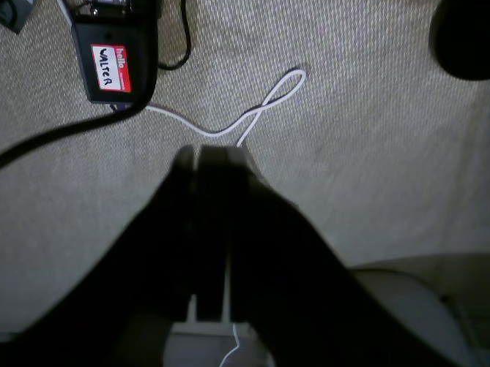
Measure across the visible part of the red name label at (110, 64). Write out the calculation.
Real size ≈ 6.9 cm
Edge pixels: (108, 45), (114, 91)
Size in the image = √((114 - 108)² + (91 - 45)²) = 46 px
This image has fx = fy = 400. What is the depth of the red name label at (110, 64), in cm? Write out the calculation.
Distance = focal length · real size / size in the image = 400 · 6.9 / 46 = 60.0 cm
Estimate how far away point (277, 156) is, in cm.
86.0
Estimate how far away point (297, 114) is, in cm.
77.8
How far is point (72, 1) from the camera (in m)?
0.601
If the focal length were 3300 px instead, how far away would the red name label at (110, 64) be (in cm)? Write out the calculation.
Distance = focal length · real size / size in the image = 3300 · 6.9 / 46 = 495.0 cm
